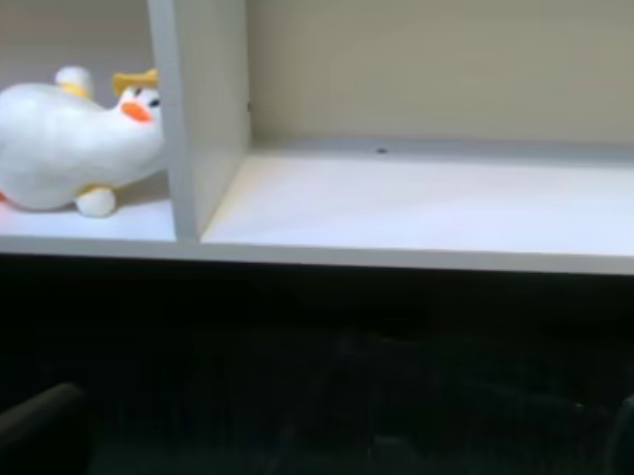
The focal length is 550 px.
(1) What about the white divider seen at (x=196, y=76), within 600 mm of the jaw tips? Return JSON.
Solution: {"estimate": true}
